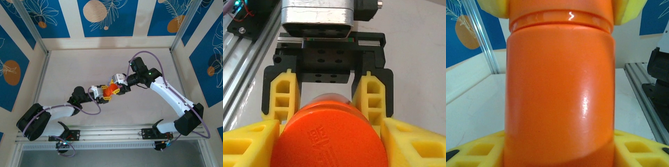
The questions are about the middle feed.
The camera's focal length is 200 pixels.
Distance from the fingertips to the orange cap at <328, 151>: 19 mm.
